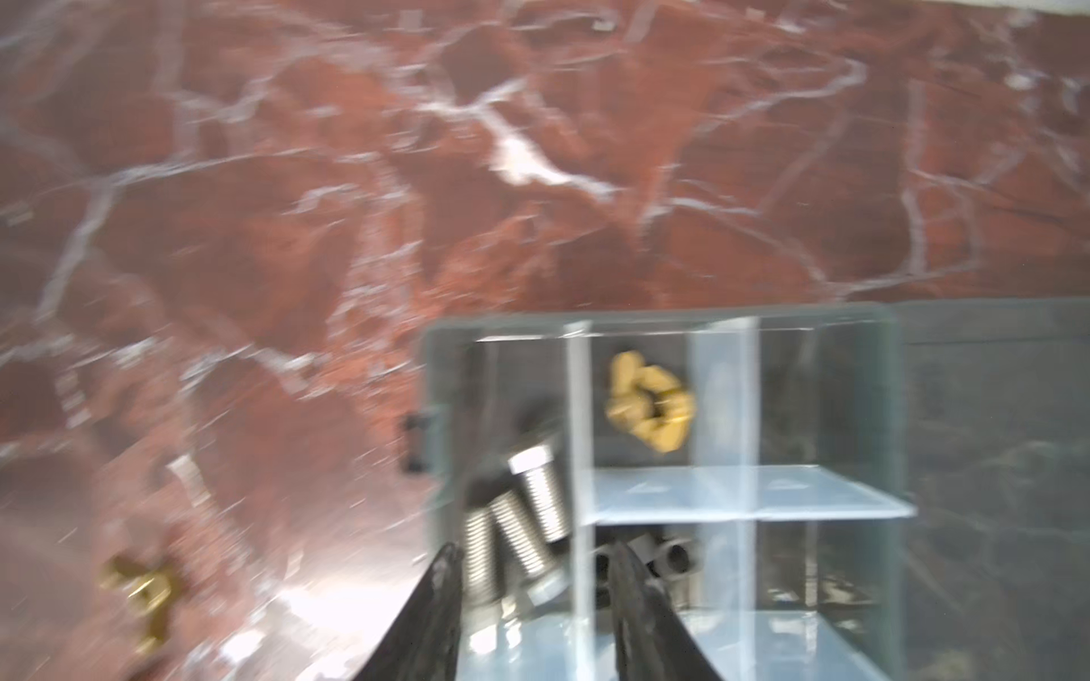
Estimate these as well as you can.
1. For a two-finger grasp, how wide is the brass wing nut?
Somewhere near 4.6 cm.
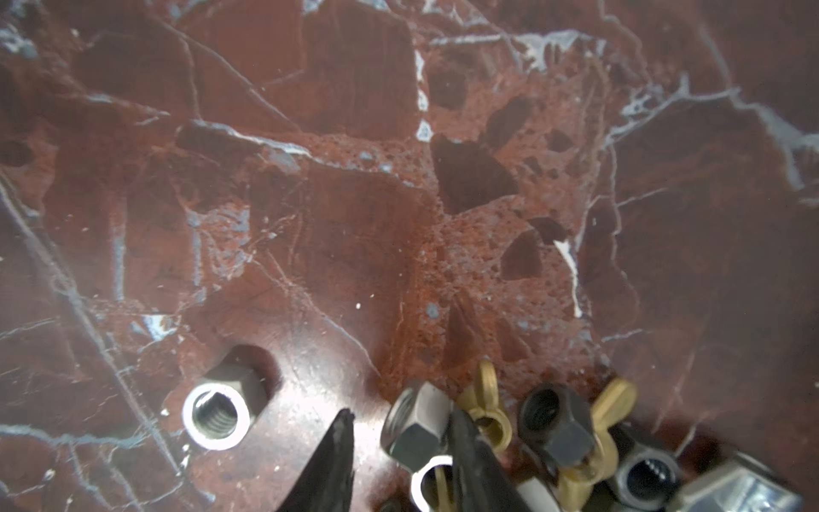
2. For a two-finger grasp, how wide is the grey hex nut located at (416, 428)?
Somewhere near 2.2 cm.
